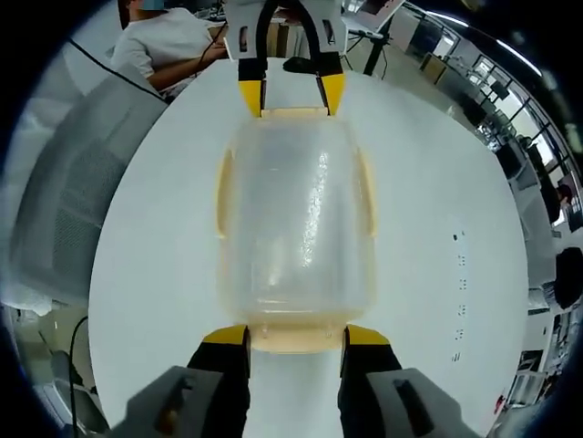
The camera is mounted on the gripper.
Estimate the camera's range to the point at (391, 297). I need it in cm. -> 21.3 cm
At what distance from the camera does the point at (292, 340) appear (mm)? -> 120 mm
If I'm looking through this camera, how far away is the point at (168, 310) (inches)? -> 7.1 in
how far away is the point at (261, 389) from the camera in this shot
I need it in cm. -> 16.3 cm
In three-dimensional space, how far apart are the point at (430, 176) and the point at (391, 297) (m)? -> 0.250 m
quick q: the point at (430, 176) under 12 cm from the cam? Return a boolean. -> false
